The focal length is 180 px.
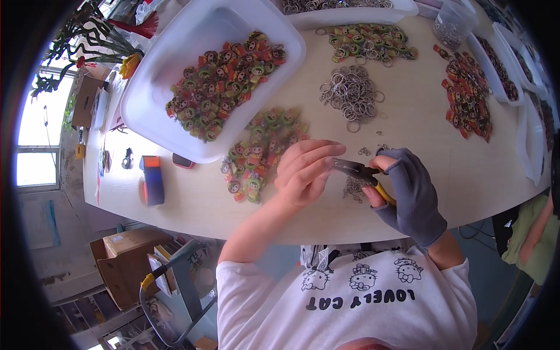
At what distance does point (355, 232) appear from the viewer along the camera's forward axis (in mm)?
322

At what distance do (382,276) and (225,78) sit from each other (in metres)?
0.46

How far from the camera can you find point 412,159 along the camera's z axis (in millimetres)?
171

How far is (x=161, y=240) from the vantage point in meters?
0.98

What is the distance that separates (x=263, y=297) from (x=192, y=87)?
1.368ft

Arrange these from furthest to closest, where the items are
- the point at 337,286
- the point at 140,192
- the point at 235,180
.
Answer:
the point at 140,192
the point at 235,180
the point at 337,286

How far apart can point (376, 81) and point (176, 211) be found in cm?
58.4

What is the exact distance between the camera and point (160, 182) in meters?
0.42

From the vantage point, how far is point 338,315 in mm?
171

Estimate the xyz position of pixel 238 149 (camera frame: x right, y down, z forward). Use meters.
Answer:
(-0.111, -0.049, 0.349)

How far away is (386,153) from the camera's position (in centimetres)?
18.6

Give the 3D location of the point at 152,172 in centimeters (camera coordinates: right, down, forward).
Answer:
(-41.0, -0.6, 40.8)

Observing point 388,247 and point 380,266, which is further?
point 388,247

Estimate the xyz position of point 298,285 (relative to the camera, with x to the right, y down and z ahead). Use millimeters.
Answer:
(9, 174, 242)

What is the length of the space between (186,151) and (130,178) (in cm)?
47.9

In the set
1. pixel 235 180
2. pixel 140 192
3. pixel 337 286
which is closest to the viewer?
pixel 337 286

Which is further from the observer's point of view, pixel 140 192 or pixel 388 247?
pixel 140 192

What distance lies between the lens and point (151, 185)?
402 mm

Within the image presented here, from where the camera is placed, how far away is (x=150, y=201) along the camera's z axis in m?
0.41

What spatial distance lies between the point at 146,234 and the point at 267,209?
1.38 meters

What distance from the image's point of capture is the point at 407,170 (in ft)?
0.55

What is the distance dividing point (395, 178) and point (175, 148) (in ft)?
1.23
